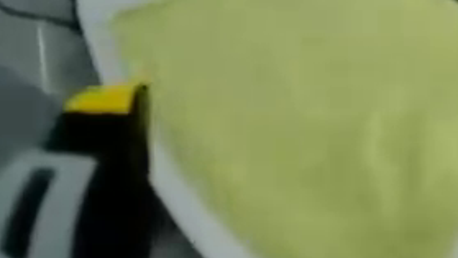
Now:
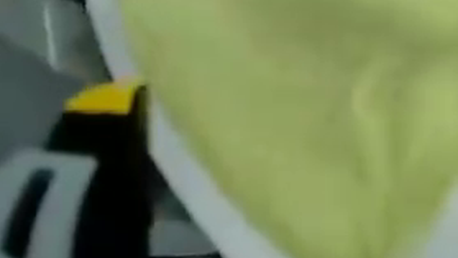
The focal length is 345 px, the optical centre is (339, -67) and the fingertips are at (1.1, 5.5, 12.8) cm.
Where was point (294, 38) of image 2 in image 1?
[299, 78]
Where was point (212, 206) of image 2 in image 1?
[222, 245]
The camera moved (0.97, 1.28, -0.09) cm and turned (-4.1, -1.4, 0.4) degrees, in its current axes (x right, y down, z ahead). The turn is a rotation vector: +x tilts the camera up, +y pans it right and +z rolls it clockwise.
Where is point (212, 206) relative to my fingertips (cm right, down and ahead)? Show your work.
Match in image 1: (222, 245)
Lens distortion: too large to triangulate
Estimated depth ≈ 13.9 cm
Right of the camera ≈ -7.1 cm
Down from the camera ≈ 15.3 cm
From the fingertips = (right, down, depth) - fingertips = (-7.1, 15.3, 13.9) - (1.1, 5.5, 12.8) = (-8.2, 9.8, 1.1) cm
Would closing now pinch that exact spot? no
